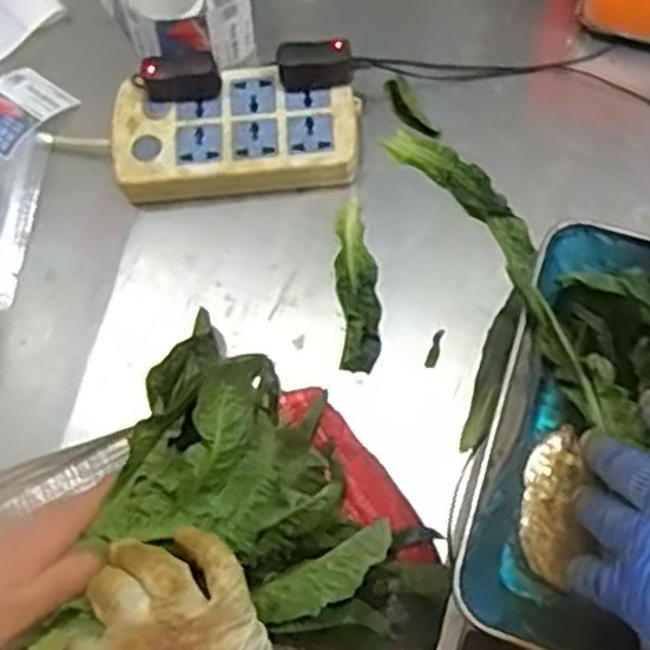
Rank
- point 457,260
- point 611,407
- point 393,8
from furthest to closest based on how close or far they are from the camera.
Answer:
point 393,8, point 457,260, point 611,407

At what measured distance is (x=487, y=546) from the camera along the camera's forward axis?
1.419ft

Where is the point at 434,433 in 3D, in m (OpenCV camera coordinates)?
(0.074, 0.071, 0.562)

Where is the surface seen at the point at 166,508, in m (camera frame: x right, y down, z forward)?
(-0.082, 0.095, 0.456)

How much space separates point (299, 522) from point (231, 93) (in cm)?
33.8

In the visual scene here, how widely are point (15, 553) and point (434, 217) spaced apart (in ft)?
1.163

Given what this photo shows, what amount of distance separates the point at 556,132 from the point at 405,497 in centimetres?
32.0

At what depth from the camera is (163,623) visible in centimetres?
39.0

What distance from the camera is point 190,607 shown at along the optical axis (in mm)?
395

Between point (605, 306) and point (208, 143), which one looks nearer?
point (605, 306)

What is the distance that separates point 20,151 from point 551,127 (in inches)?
16.31

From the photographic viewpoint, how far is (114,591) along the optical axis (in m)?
0.408

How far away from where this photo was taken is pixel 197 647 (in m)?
0.389

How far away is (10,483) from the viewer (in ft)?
1.818

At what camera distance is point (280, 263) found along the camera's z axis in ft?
2.027

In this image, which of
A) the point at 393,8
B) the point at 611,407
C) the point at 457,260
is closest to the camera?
the point at 611,407

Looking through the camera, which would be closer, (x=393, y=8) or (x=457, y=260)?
(x=457, y=260)

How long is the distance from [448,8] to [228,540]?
50.2 centimetres

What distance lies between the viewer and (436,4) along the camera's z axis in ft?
2.365

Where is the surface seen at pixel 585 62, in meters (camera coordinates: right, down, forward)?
(0.216, -0.216, 0.680)

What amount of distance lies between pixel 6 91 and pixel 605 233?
0.470 meters

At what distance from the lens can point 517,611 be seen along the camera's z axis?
1.381 ft
